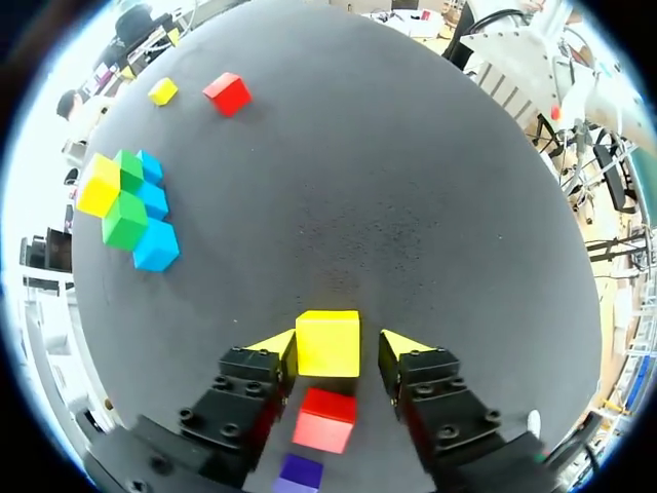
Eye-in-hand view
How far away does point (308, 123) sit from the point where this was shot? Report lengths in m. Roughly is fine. 0.15 m
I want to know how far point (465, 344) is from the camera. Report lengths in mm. 115 mm
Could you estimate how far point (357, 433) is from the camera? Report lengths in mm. 112 mm
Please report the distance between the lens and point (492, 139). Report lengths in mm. 133 mm
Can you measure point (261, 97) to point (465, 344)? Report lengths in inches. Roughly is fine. 10 in
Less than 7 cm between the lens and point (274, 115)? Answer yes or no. no
